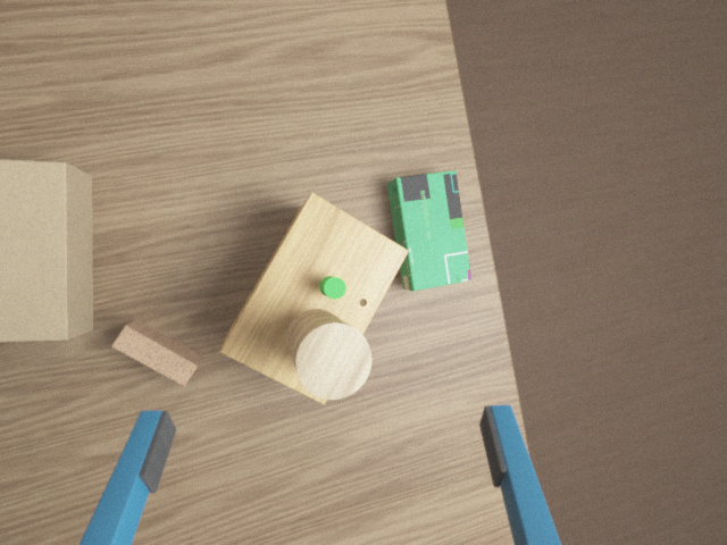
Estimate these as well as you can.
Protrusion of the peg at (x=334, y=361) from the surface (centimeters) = 7 centimetres
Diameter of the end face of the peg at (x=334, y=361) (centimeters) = 4 centimetres
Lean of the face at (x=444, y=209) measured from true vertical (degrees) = 90 deg
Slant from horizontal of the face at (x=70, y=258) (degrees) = 88 deg
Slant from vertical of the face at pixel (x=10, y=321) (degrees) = 90 deg
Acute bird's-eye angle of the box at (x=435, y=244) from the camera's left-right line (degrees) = 81 deg
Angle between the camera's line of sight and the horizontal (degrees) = 77 deg
